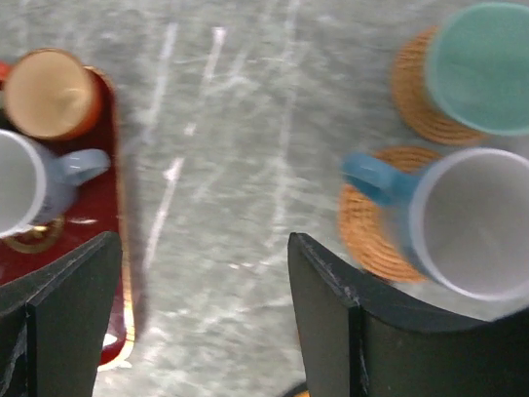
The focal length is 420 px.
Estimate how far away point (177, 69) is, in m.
0.351
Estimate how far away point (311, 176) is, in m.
0.343
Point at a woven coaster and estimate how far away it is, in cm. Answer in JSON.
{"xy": [434, 126], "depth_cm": 33.4}
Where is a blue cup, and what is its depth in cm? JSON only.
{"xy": [474, 211], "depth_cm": 25.6}
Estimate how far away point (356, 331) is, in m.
0.074
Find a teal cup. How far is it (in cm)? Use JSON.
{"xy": [503, 72], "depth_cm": 31.2}
